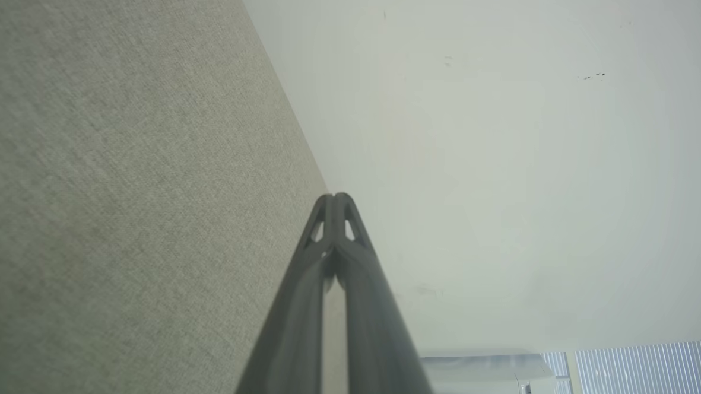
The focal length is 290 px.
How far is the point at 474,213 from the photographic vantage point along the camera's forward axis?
750 mm

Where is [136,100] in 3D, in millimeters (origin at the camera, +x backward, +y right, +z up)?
(-166, -126, 57)

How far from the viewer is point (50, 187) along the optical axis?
121mm

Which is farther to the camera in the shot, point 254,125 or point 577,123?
point 577,123

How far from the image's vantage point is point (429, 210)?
29.65 inches

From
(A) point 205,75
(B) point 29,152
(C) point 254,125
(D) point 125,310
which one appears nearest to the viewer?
(B) point 29,152

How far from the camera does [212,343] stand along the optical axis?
19.5 centimetres

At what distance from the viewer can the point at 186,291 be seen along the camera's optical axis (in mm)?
181

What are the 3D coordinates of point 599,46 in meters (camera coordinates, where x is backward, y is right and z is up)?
(-0.493, 0.445, 0.268)

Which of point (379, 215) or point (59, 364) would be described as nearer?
point (59, 364)

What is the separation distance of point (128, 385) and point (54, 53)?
166mm

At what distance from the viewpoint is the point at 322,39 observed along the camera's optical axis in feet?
1.695

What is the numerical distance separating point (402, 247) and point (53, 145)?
79.3cm

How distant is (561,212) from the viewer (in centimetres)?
73.2

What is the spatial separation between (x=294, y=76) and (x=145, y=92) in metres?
0.427

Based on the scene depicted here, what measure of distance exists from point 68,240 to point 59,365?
0.173 ft

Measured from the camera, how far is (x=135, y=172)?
0.521 ft

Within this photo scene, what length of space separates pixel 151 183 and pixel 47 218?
0.178ft

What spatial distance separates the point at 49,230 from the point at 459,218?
30.18 inches

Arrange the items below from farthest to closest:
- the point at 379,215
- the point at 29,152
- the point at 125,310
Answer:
1. the point at 379,215
2. the point at 125,310
3. the point at 29,152

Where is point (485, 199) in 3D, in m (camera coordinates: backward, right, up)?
(-0.720, 0.332, -0.004)

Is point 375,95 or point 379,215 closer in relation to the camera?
point 375,95

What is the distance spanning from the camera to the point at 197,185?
0.661 ft
